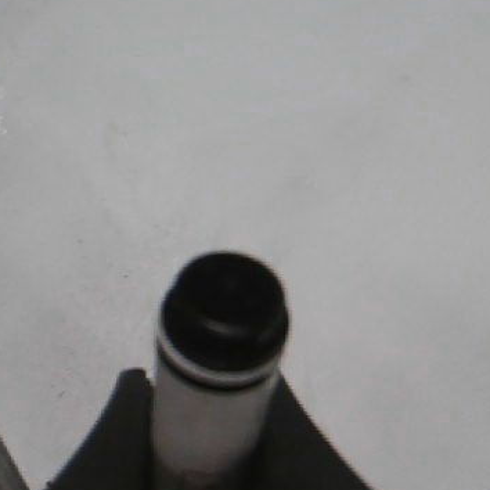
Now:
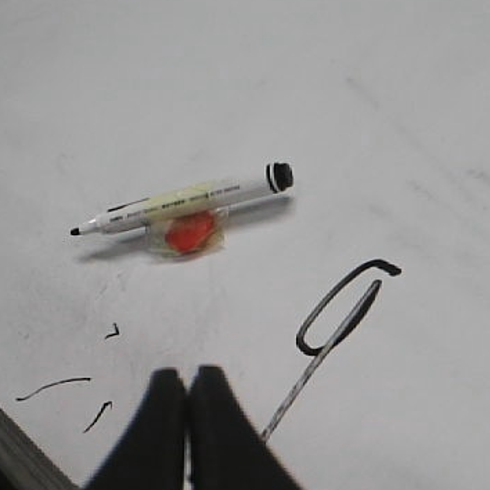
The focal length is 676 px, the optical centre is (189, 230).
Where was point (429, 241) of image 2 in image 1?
out of view
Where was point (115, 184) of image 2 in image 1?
[180, 192]
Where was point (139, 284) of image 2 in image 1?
hidden
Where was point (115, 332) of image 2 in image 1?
hidden
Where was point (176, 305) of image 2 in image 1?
hidden
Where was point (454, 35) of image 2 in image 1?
out of view
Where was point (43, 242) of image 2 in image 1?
[85, 255]
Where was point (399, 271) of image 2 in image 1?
out of view
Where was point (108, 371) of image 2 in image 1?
out of view
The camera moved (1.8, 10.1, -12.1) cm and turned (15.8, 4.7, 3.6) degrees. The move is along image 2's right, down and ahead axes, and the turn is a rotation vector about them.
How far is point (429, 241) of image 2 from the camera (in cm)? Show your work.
In image 1: out of view, so can't triangulate
Depth ≈ 29.3 cm
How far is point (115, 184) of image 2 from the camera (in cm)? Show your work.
In image 1: (180, 192)
Lens distortion: small
With the camera's turn undone = (180, 192) rotated by (-15.8, -4.7, -3.6) degrees = (127, 384)
Shift in y = 384 - 184 = 200 px
Pixels from centre = 384 - 230 = 154 px
Depth = (focal length × move down - pixels from centre × move ahead) / shift = (676 × 10.1 - 154 × (-12.1)) / 200 = (6827.6 - (-1863.4)) / 200 = 8691 / 200 = 43.5 cm
